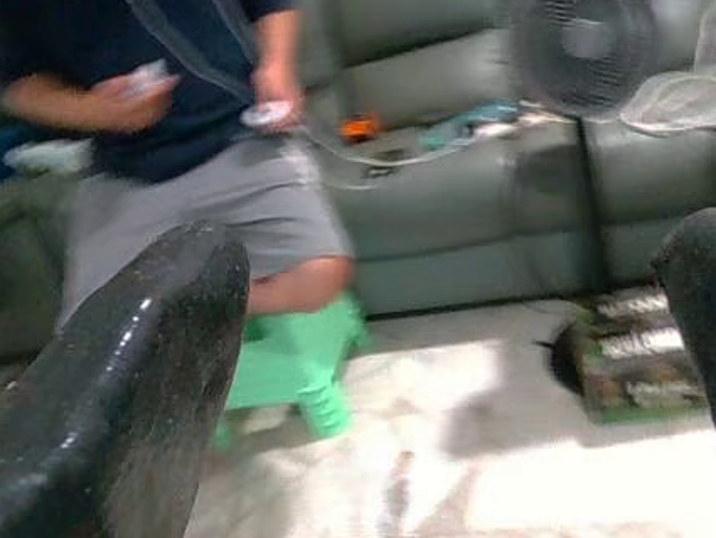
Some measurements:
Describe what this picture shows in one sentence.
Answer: A blurry view between two black gripper fingers shows a person in a dark shirt and grey shorts sitting on a green plastic stool in front of a dark sofa, with a fan and various small items nearby.
what is distance of the spot at pixel column 329, row 403 to the camera
Answer: Around 139.7 centimetres.
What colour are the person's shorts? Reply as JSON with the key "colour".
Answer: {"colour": "grey"}
In this picture, how far from the camera is the seated person at pixel column 162, row 102?
Answer: Around 112.4 centimetres.
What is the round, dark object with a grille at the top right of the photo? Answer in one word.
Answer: Fan
depth from camera for the spot at pixel column 501, row 505
Answer: Around 113.6 centimetres.
Which is the closer of the two, the spot at pixel column 448, row 466 or the fan at pixel column 585, row 34?
Answer: The fan at pixel column 585, row 34.
